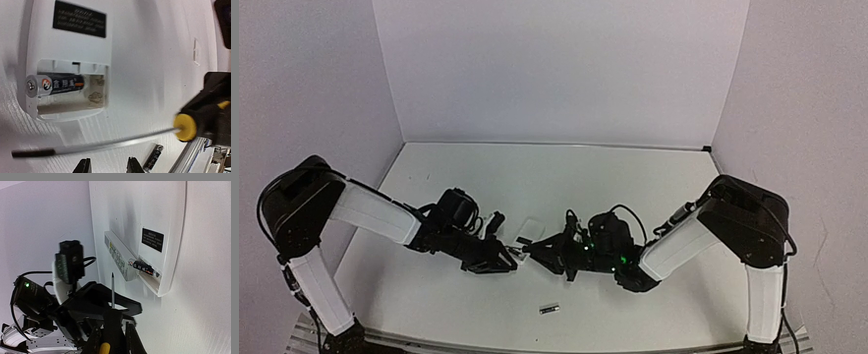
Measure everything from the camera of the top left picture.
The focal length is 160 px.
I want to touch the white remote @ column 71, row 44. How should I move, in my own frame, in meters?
0.020 metres to the left / 0.071 metres up / 0.023 metres forward.

